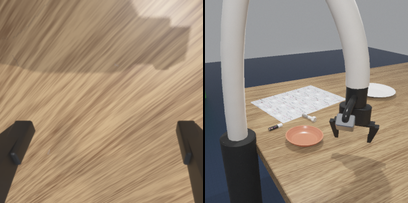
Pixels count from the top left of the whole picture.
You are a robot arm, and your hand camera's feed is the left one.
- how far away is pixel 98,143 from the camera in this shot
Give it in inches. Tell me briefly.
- The distance from the camera to pixel 98,143 is 6.8 inches.
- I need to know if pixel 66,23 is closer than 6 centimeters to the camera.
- No.
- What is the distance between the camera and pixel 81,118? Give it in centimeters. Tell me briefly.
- Pixel 81,118 is at a depth of 15.7 centimeters.
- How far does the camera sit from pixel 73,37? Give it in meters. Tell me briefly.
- Along the camera's viewing axis, pixel 73,37 is 0.120 meters out.
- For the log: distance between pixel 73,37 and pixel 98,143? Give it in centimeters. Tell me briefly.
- Taking depth into account, pixel 73,37 and pixel 98,143 are 8.6 centimeters apart.
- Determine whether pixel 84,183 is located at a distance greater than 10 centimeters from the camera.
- Yes.
